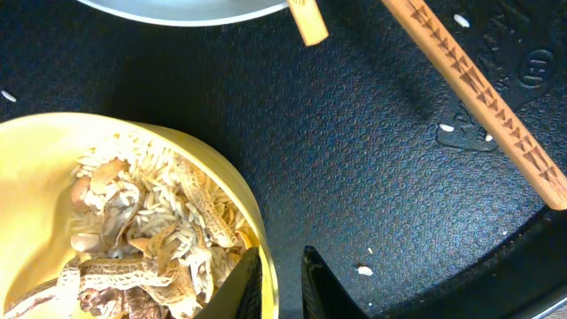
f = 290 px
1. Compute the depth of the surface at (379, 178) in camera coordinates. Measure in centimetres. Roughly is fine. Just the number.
13
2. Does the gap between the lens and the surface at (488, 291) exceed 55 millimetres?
Yes.
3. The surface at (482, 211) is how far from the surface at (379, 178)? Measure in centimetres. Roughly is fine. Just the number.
5
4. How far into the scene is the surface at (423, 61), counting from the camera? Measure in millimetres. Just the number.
113
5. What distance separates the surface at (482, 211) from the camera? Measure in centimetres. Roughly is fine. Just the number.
13
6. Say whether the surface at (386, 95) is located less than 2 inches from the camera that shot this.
No.
